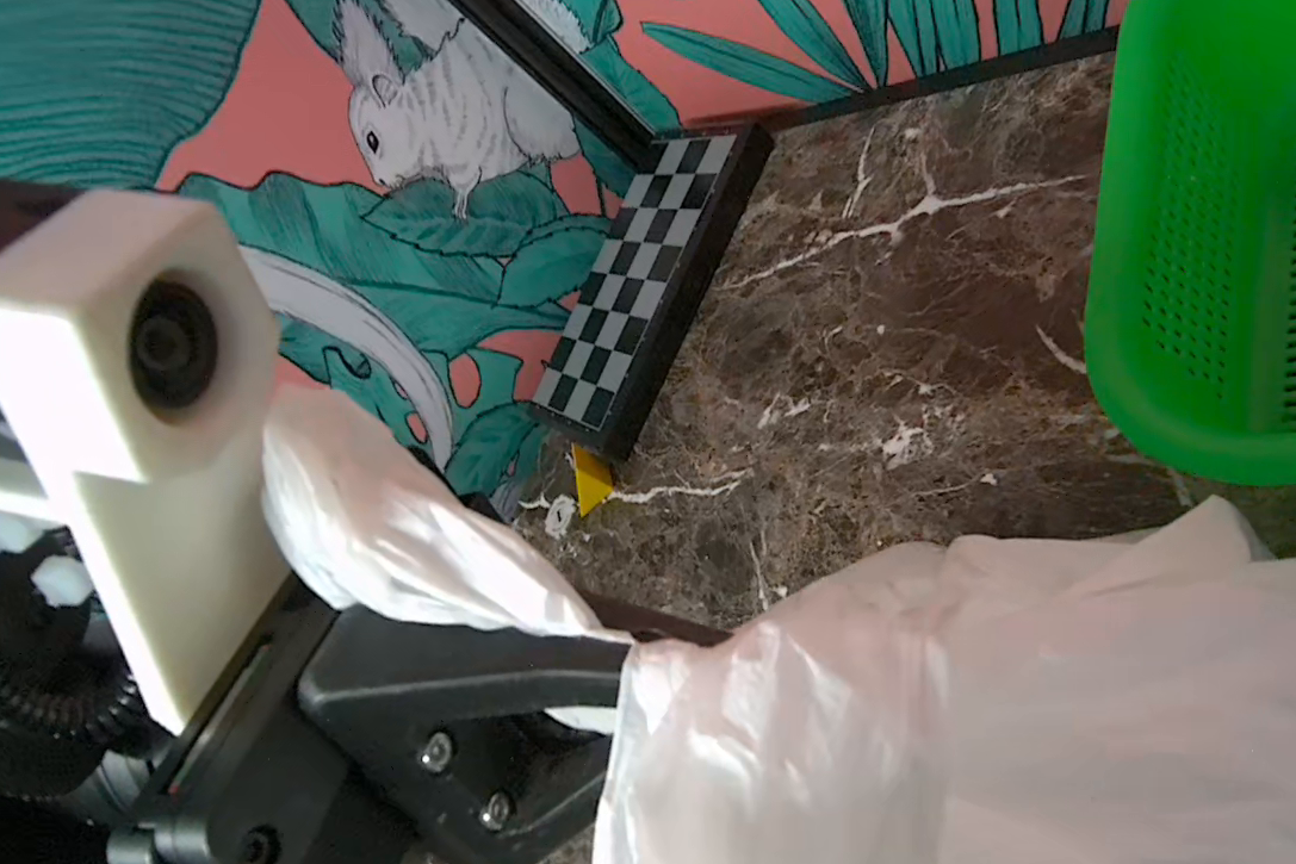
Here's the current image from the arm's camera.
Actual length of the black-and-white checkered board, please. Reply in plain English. It's 26.6 centimeters long.
